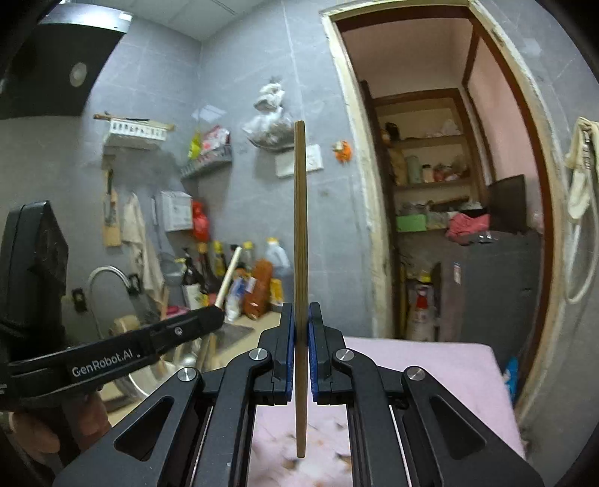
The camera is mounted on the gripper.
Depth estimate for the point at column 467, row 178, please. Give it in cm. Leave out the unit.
144.5
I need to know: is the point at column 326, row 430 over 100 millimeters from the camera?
yes
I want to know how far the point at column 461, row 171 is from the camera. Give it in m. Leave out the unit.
1.474
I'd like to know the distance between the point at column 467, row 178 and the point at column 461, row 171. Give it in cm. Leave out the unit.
7.7
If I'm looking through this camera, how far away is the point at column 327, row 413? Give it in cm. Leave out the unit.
28.3
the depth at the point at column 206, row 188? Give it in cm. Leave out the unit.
98.6
